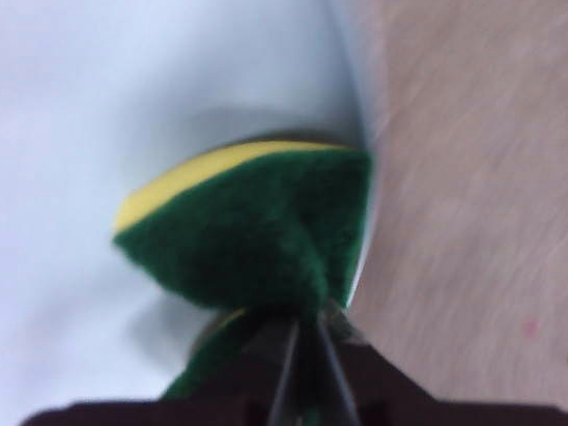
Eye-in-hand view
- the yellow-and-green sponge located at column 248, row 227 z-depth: 14.5 cm
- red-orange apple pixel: not in frame
